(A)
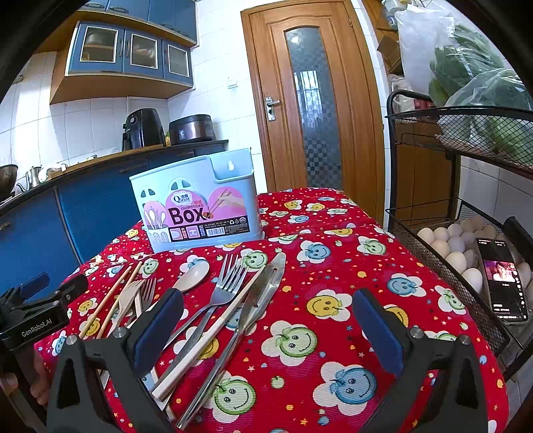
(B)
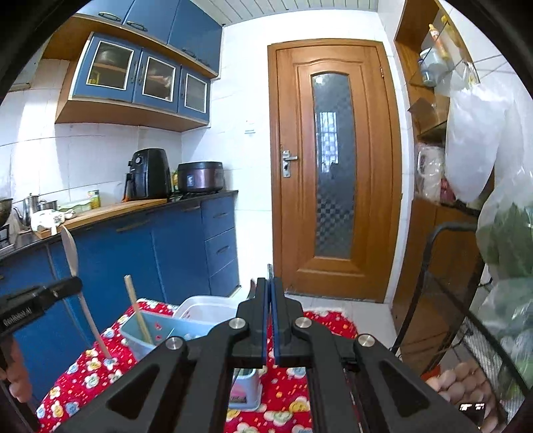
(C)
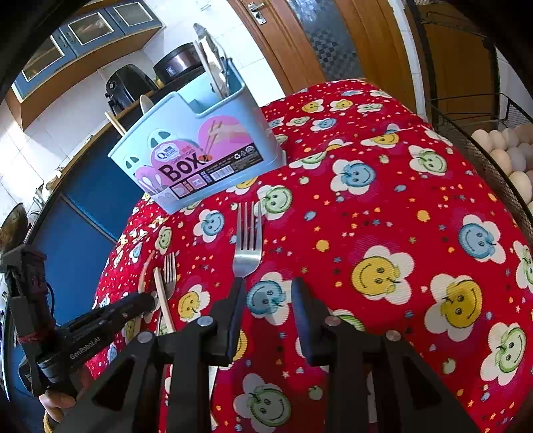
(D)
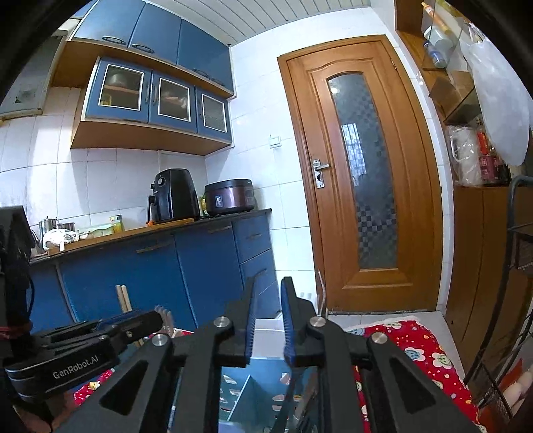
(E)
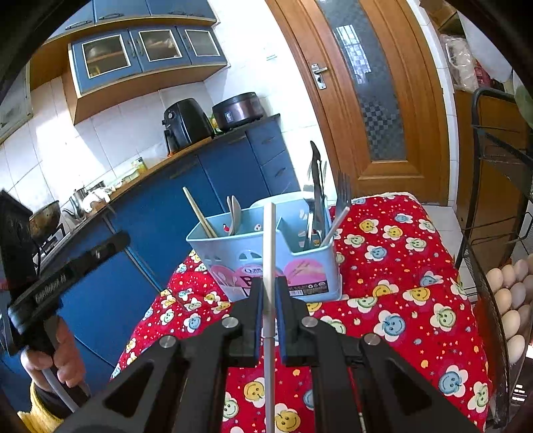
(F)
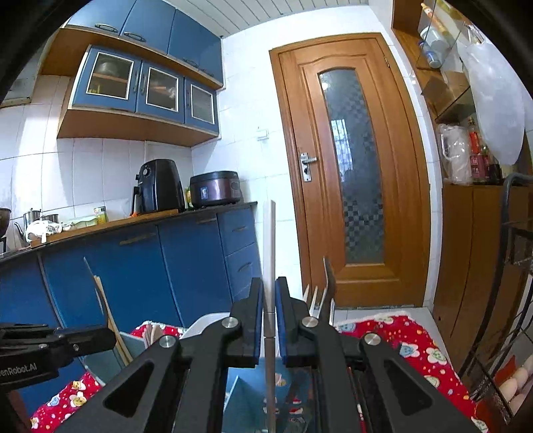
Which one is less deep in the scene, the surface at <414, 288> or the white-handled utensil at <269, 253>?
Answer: The white-handled utensil at <269, 253>
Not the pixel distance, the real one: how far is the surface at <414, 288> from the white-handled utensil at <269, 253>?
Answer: Approximately 136.3 centimeters
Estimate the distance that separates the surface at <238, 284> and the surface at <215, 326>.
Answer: Approximately 113.8 centimeters
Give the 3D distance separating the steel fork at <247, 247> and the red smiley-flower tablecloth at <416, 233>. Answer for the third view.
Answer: Approximately 13.0 centimeters
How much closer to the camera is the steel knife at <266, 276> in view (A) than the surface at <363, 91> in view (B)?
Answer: 78.3 centimeters
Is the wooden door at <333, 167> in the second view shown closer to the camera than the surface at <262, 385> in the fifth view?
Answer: Nope
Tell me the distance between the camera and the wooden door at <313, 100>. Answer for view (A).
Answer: Approximately 115.8 centimeters
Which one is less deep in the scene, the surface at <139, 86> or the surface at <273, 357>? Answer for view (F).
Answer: The surface at <273, 357>
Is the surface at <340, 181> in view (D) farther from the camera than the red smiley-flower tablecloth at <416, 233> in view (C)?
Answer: Yep
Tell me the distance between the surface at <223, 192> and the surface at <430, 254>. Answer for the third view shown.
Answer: Approximately 20.2 centimeters
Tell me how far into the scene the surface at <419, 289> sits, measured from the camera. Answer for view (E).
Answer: Approximately 20.3 centimeters
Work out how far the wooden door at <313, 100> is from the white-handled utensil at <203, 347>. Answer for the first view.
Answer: Approximately 146.3 centimeters
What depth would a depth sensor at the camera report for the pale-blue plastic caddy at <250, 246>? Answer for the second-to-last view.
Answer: Approximately 23.3 centimeters
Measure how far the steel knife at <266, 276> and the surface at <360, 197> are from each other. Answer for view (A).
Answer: Approximately 134.3 centimeters
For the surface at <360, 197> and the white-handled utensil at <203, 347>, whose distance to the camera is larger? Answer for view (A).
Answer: The surface at <360, 197>
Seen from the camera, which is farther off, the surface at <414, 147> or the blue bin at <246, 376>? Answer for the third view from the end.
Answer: The surface at <414, 147>
